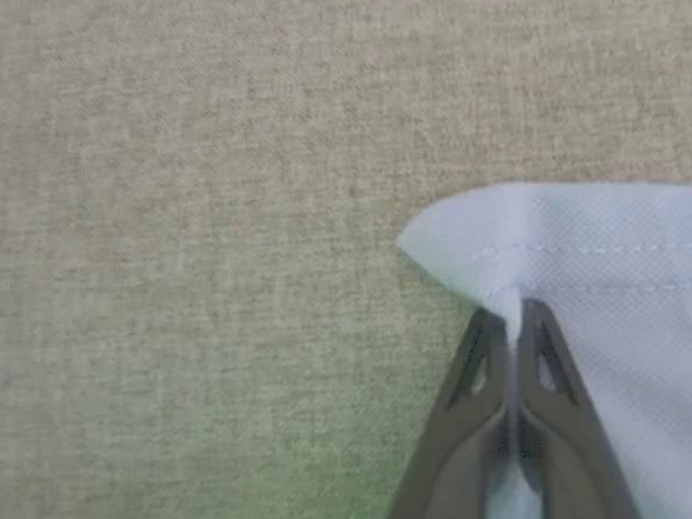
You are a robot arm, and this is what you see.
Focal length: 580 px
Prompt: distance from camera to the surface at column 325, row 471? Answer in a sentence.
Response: The z-distance from the camera to the surface at column 325, row 471 is 9.6 centimetres.

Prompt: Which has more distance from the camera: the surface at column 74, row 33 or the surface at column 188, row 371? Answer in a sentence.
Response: Checking the surface at column 188, row 371 against the surface at column 74, row 33, the farther from the camera turns out to be the surface at column 74, row 33.

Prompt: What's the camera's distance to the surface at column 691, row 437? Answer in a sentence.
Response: From where the picture was taken, the surface at column 691, row 437 is about 7.9 centimetres away.

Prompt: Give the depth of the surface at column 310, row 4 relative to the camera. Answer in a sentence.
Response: The surface at column 310, row 4 appears at a camera distance of 11.4 centimetres.

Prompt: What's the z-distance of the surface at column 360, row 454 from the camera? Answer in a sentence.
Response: The z-distance from the camera to the surface at column 360, row 454 is 9.4 centimetres.

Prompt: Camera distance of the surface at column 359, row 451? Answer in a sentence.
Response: The surface at column 359, row 451 is at a depth of 9.4 centimetres.

